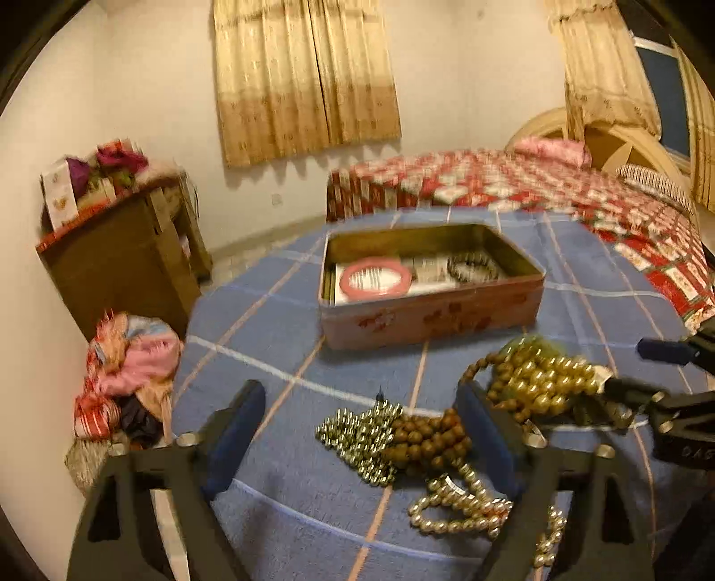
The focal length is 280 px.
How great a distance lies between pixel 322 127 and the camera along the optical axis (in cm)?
181.5

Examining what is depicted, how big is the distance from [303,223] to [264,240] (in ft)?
1.20

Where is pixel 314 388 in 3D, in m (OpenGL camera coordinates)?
(-0.034, -0.059, -0.195)

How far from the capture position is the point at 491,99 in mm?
1925

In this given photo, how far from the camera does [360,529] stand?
0.11m

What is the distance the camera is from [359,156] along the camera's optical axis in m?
2.15

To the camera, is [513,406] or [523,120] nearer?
[513,406]

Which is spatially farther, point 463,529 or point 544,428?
point 544,428

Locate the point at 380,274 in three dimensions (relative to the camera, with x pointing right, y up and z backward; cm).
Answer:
(2.3, 3.9, -31.8)

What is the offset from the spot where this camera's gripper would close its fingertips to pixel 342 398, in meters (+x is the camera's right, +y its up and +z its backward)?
(-0.012, -0.029, -0.056)

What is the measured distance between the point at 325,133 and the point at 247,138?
621 millimetres

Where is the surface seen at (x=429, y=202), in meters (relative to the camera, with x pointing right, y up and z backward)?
(0.197, 0.302, -0.729)

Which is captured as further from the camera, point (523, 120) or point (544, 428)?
point (523, 120)

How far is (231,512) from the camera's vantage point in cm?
11.0

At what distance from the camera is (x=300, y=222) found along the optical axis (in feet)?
7.31

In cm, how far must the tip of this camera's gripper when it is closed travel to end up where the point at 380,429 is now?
4.7

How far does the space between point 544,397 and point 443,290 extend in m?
0.11

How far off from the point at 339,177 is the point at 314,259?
3.409 ft

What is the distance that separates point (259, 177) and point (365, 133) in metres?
0.95

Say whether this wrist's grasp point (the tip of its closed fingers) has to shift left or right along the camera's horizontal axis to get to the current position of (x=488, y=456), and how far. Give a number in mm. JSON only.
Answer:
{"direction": "right", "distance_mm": 42}

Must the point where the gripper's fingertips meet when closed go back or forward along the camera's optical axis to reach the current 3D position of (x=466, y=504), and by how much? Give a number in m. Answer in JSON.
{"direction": "back", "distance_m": 0.023}

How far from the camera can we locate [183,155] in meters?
1.49

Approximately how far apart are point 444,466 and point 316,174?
2.33 meters

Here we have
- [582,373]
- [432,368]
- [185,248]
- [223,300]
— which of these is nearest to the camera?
[582,373]

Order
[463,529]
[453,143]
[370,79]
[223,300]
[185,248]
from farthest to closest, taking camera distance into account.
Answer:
[453,143] → [370,79] → [185,248] → [223,300] → [463,529]

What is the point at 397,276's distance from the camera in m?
0.31

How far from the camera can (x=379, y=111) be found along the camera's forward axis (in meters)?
1.92
